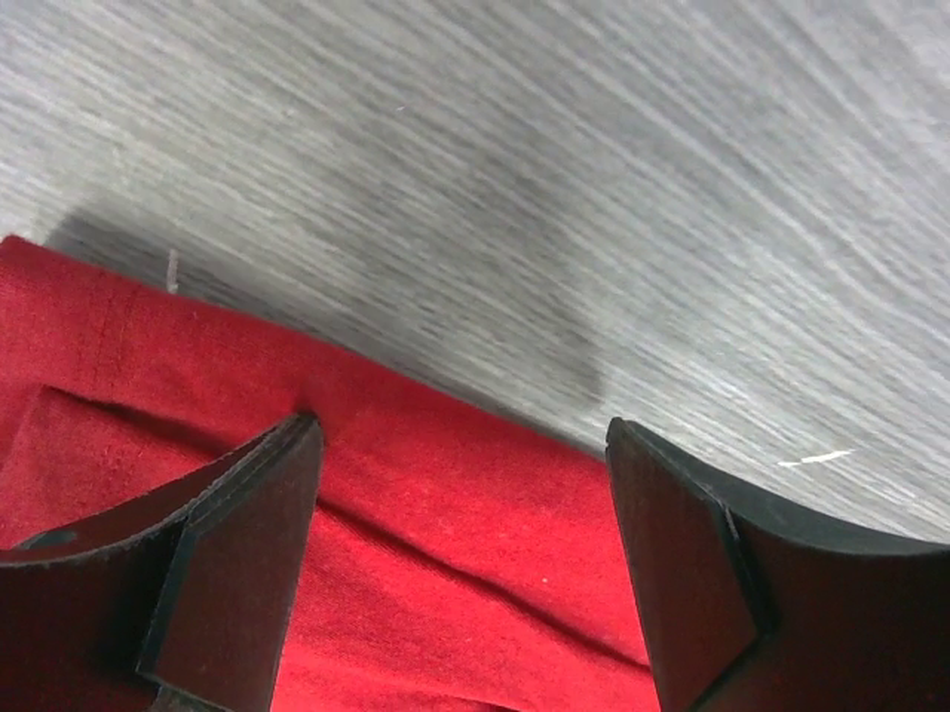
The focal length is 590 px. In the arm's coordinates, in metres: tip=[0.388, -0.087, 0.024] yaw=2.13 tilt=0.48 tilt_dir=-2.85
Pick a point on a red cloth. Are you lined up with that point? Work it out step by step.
Red cloth: at (466, 586)
Going straight down, the gripper lands at: (462, 425)
Error right in the image ~ 0.000 m
Error up in the image ~ -0.056 m
Image right, in the arm's axes = (cos(yaw), sin(yaw)) = (cos(2.13), sin(2.13)) = (-0.531, 0.848)
Image up, in the arm's axes = (-sin(yaw), cos(yaw)) = (-0.848, -0.531)
Move = error right * image right + error up * image up = 0.000 * (-0.531, 0.848) + (-0.056) * (-0.848, -0.531) = (0.047, 0.030) m
New position = tip + move = (0.388, -0.087) + (0.047, 0.030) = (0.435, -0.057) m
Length of the move = sqrt(0.047**2 + 0.030**2) = 0.056 m
Lined up (within 0.02 m)? 0.056 >= 0.02, so no
